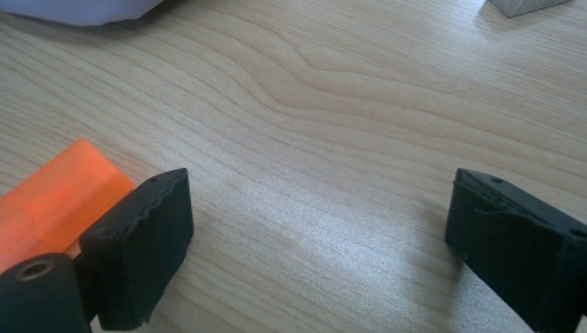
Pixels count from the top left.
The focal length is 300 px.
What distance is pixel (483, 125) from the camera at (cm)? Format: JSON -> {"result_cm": 12.0}
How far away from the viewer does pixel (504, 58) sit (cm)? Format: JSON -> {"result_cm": 13.7}
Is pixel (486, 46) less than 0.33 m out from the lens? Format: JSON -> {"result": true}
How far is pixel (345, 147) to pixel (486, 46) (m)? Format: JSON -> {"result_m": 0.091}
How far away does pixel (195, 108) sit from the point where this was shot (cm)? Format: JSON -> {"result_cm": 12.5}
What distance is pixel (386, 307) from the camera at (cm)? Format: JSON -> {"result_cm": 8.9}
